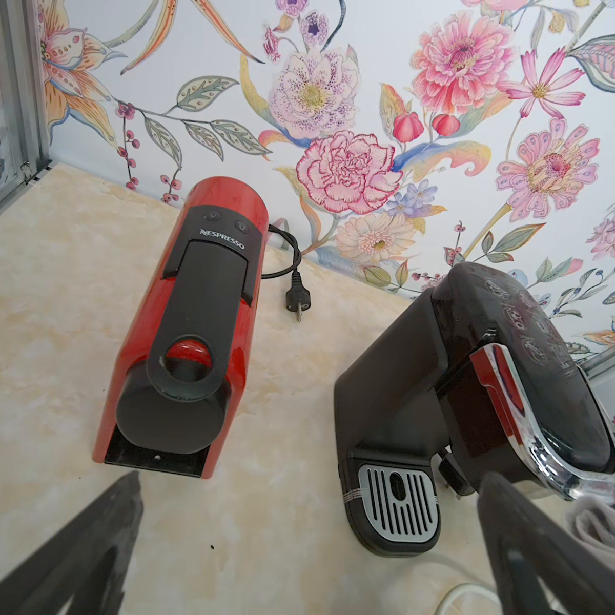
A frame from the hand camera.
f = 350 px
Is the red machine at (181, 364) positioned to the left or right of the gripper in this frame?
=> Left.
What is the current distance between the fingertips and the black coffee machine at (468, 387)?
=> 8.8 inches.
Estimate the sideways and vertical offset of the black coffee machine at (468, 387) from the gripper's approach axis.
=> 5.0 inches to the right, 3.8 inches down.
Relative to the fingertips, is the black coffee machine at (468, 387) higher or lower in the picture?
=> Higher.
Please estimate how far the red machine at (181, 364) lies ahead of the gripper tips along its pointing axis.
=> 3.6 inches.
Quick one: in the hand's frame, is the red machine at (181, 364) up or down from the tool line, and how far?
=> 1.1 inches down.
